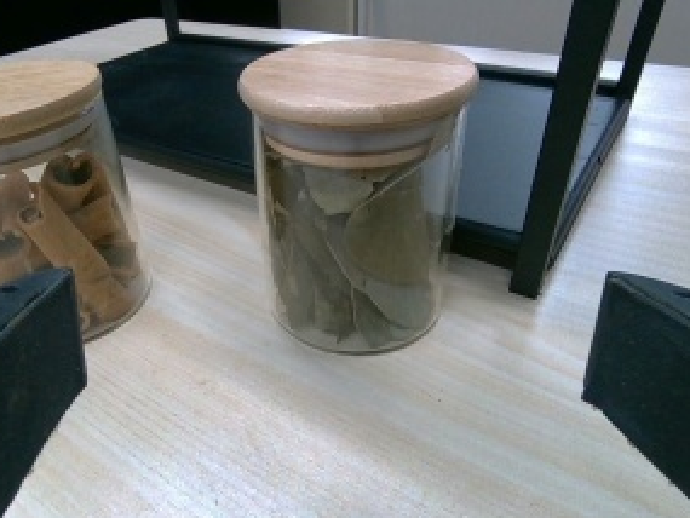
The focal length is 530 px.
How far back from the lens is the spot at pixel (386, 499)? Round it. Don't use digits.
Five inches

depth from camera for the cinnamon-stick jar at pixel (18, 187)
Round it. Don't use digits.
Five inches

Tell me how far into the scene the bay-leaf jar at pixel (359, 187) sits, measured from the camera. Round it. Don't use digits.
Five inches

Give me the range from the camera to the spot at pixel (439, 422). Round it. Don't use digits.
Six inches

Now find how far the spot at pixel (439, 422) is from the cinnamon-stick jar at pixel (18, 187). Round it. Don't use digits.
Five inches

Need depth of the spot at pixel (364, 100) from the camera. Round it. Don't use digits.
Five inches

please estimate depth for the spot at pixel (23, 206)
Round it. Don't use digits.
Five inches

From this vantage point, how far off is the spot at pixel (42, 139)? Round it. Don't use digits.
Five inches

